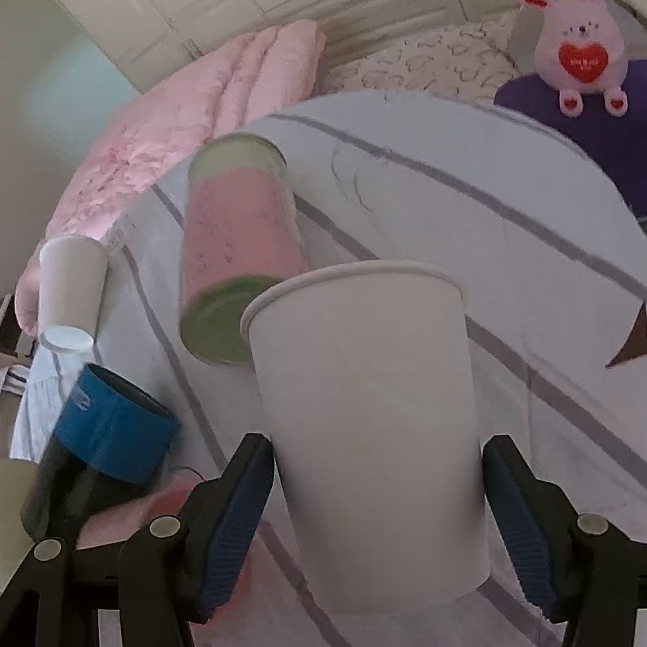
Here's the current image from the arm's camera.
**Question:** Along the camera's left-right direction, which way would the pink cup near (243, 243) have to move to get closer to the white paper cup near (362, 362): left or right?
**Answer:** right

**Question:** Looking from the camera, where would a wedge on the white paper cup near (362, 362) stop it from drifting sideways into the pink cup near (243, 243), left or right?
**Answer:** left

